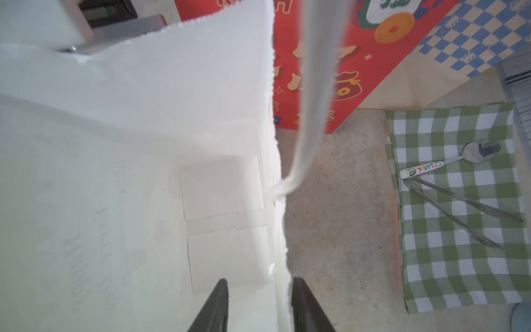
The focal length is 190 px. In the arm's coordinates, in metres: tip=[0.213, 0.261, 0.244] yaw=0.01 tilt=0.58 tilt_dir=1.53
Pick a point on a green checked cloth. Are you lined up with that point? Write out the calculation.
Green checked cloth: at (456, 272)
Spot straight below the gripper: (258, 224)
Gap right in the picture ≈ 0.333 m
Gap up in the picture ≈ -0.070 m
Picture right, in the arm's axes = (cos(yaw), sin(yaw)) = (cos(0.01), sin(0.01)) = (1.000, 0.010)
Picture up, in the arm's axes = (-sin(yaw), cos(yaw)) = (-0.010, 1.000)
Move = gap right × picture right + gap up × picture up = 0.333 × (1.000, 0.010) + (-0.070) × (-0.010, 1.000) = (0.334, -0.067) m
Target = tip + move = (0.213, 0.261) + (0.334, -0.067) = (0.547, 0.194) m
Distance to move = √(0.334² + (-0.067)²) = 0.341 m
Lined up (within 0.02 m)? 0.341 ≥ 0.02, so no
